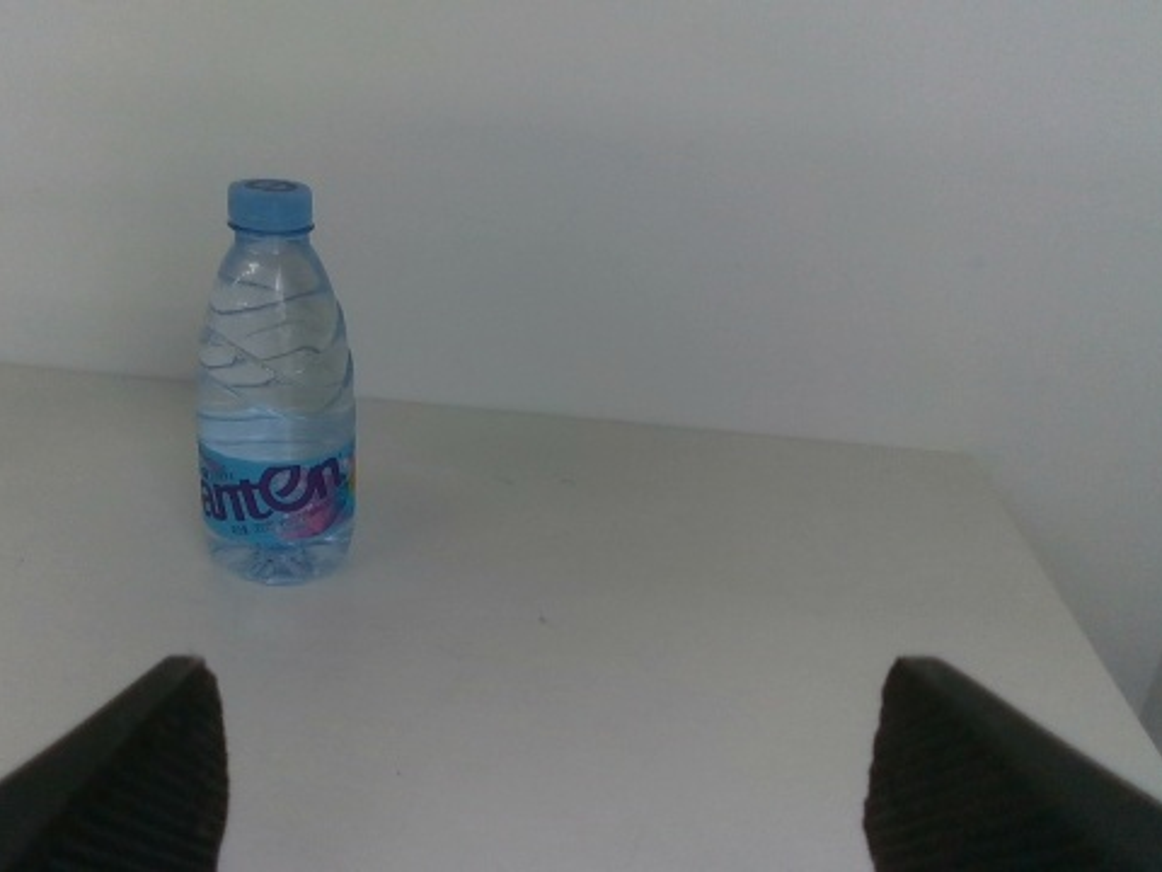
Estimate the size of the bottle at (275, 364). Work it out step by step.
True size ≈ 17.1 cm
Edges: (275, 180), (275, 582)
Size in pixels = 582 - 180 = 402 px
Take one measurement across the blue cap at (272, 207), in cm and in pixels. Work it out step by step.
True size ≈ 3.2 cm
Edges: (228, 207), (311, 207)
Size in pixels = 311 - 228 = 83 px
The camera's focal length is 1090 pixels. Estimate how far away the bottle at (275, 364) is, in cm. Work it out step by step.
Distance = focal length * true size / size in pixels = 1090 * 17.1 / 402 = 46.4 cm
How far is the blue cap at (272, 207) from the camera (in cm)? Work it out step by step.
Distance = focal length * true size / size in pixels = 1090 * 3.2 / 83 = 42.0 cm
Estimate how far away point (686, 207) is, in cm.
61.1
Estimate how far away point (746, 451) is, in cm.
64.5
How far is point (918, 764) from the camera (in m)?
0.106
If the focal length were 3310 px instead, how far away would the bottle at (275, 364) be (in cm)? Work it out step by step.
Distance = focal length * true size / size in pixels = 3310 * 17.1 / 402 = 140.8 cm
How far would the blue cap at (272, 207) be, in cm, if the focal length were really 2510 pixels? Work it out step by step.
Distance = focal length * true size / size in pixels = 2510 * 3.2 / 83 = 96.8 cm
